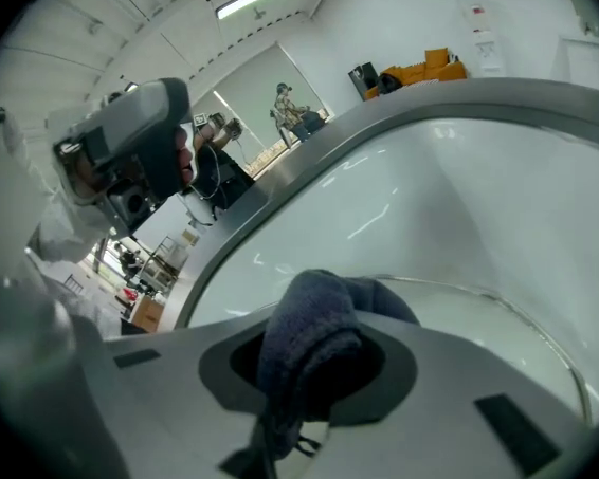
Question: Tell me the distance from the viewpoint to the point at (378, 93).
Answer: Close to 190.5 cm.

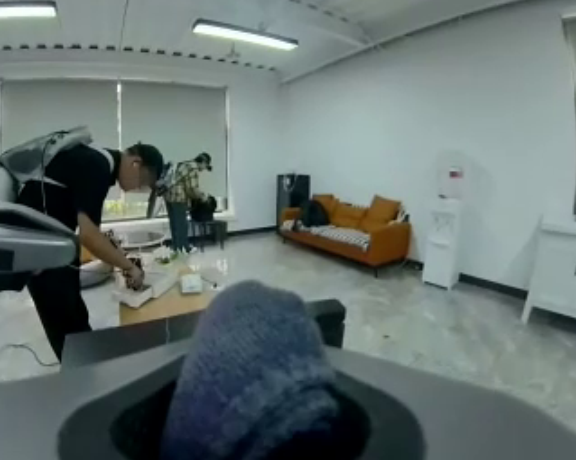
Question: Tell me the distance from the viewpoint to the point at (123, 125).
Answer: Close to 320.8 cm.

